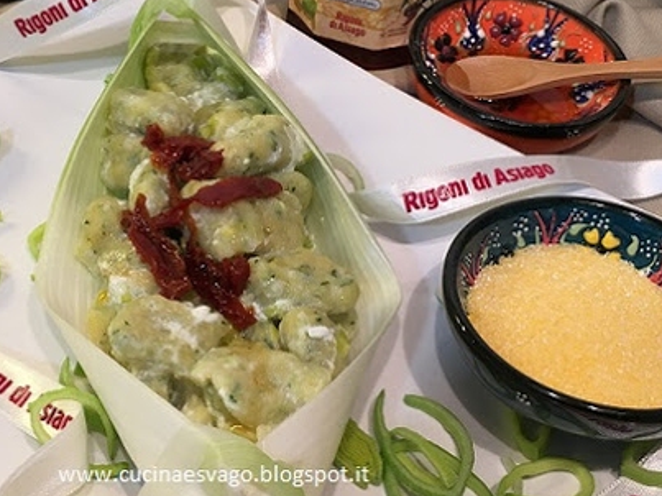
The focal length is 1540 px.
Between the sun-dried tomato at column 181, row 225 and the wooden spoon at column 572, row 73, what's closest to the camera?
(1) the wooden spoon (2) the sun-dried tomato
(2)
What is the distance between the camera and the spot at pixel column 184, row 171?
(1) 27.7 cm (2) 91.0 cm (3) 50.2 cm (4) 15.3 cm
(3)
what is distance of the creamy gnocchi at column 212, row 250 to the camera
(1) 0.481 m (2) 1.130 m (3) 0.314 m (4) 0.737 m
(1)
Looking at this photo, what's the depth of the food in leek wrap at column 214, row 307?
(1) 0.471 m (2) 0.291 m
(1)
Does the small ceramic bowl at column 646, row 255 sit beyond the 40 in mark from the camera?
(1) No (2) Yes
(1)
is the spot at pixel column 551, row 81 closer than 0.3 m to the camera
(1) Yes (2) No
(2)
